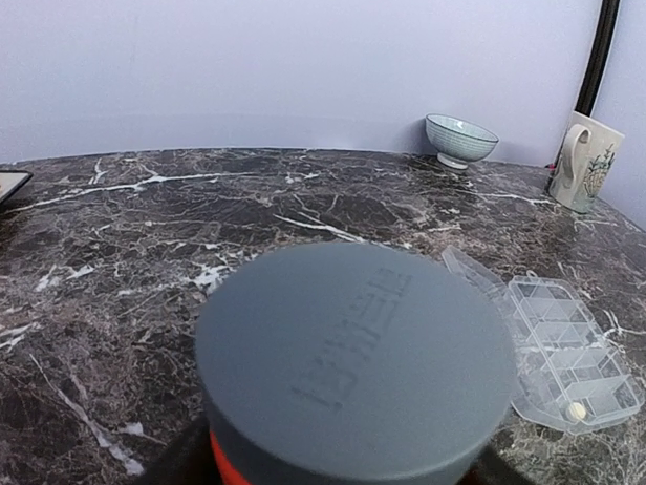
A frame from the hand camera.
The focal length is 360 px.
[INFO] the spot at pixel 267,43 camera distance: 393 mm
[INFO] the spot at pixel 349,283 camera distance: 65 mm
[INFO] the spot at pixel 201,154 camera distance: 392 mm
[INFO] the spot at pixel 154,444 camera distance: 126 mm
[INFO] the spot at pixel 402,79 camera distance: 477 mm
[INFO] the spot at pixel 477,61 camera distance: 497 mm
